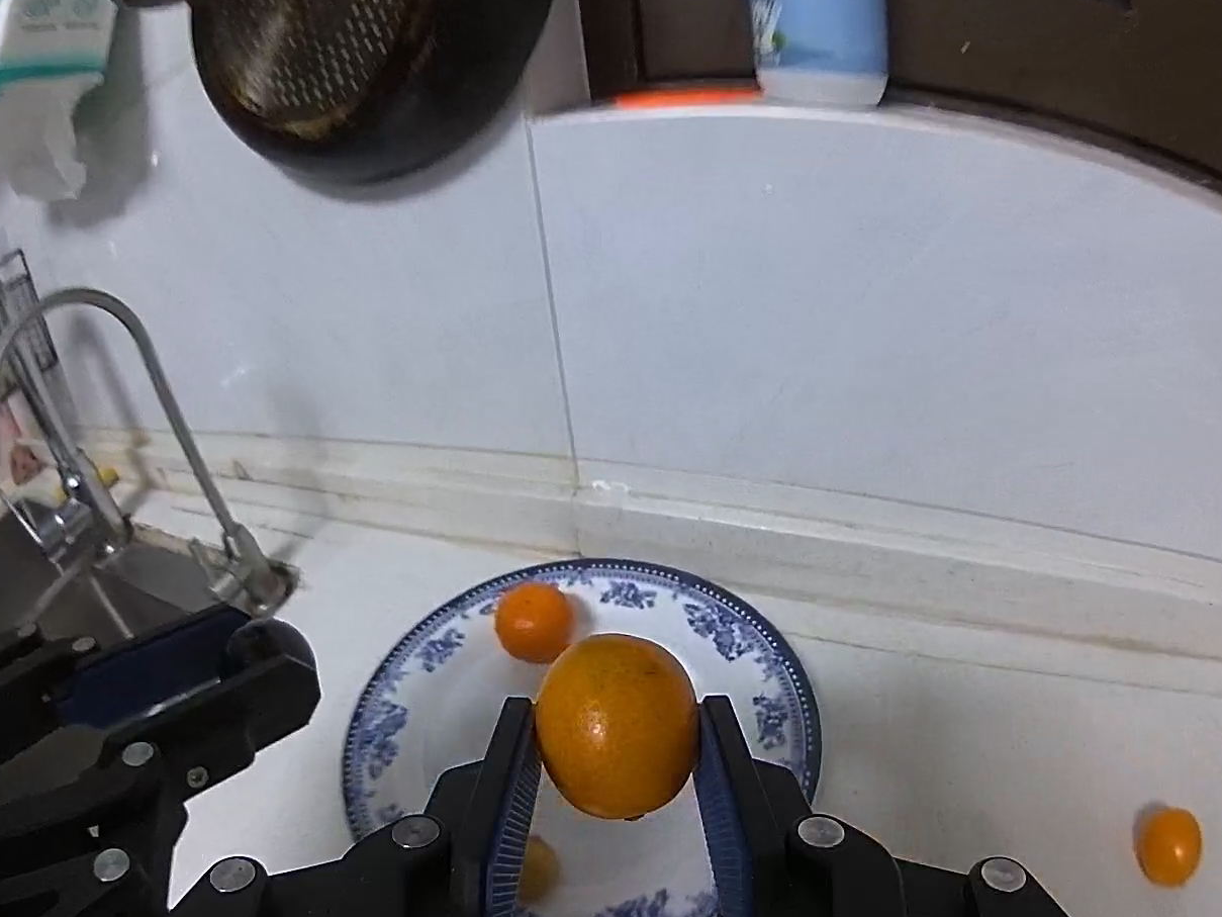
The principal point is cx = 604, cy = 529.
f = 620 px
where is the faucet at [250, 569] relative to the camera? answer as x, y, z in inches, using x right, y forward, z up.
-9.9, 14.8, -0.7

